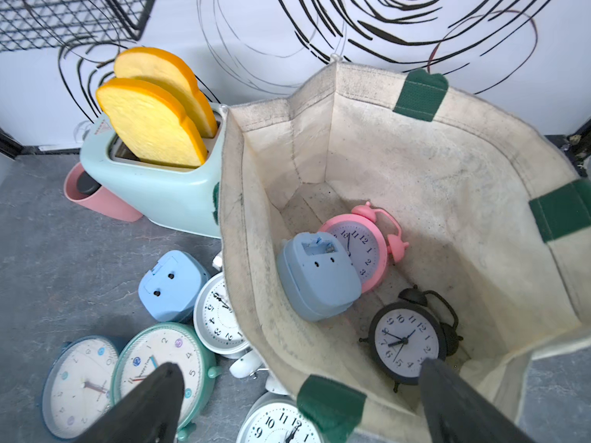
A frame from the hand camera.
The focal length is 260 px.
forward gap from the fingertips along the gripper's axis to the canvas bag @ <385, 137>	9 inches
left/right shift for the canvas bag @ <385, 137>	4 inches to the right
